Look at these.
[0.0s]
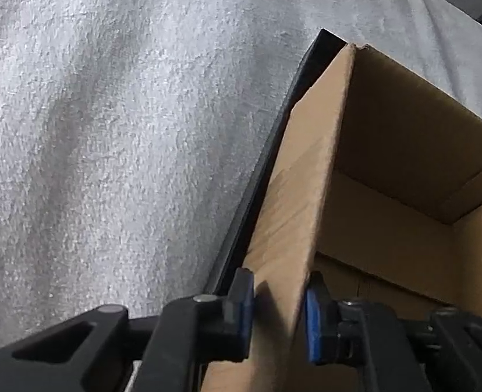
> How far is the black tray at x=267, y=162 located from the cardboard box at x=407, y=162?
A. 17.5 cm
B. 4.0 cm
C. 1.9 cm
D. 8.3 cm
D.
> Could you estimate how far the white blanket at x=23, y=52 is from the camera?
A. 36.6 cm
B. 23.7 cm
B.
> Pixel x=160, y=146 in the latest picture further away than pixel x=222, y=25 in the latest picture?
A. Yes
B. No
B.
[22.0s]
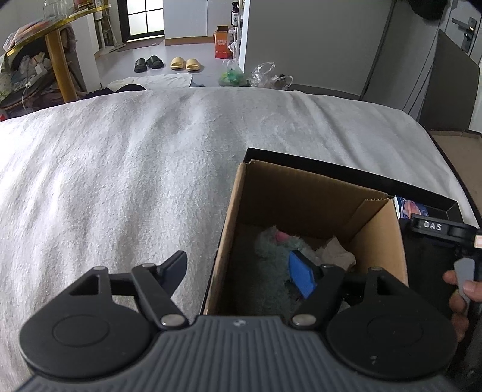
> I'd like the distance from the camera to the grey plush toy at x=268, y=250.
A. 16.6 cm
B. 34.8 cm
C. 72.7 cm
A.
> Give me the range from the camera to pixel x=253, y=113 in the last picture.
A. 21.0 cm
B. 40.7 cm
B.
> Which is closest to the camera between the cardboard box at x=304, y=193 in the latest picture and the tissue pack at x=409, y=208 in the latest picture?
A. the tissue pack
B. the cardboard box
B.
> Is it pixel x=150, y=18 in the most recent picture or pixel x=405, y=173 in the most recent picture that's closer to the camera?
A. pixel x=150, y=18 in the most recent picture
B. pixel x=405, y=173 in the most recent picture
B.
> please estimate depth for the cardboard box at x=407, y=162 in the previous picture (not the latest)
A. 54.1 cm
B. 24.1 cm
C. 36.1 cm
B.
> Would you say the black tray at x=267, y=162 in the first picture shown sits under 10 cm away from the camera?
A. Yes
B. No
B.
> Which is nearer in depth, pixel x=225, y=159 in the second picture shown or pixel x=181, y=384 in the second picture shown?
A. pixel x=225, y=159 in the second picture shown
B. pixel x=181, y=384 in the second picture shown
B.
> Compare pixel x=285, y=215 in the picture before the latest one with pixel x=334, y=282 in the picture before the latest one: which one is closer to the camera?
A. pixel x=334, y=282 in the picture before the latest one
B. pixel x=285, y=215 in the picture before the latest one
B.
